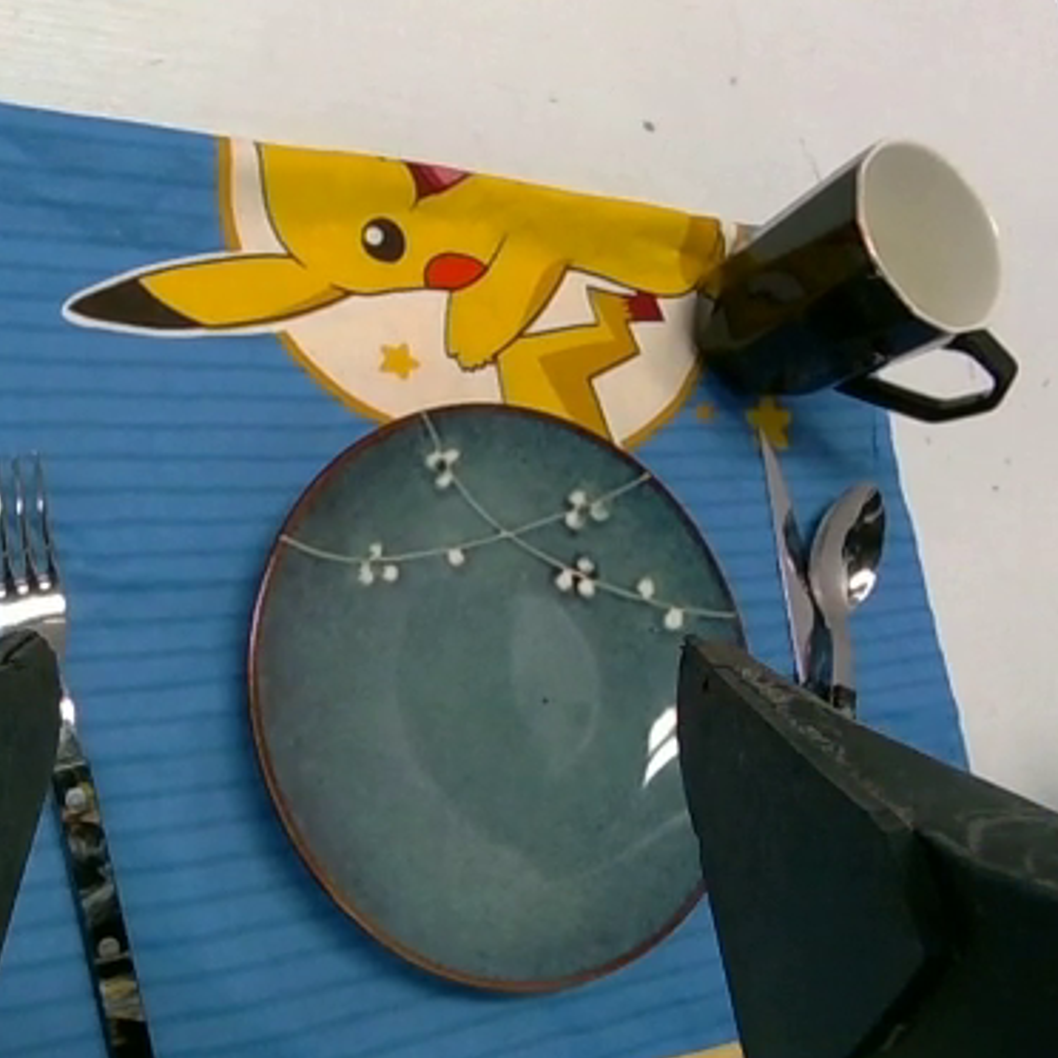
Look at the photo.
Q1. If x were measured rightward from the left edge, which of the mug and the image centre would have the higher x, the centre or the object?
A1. the object

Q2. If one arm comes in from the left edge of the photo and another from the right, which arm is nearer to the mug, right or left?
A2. right

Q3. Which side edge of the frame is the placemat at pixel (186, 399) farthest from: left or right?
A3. right

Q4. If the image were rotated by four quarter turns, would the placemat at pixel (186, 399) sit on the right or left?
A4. left

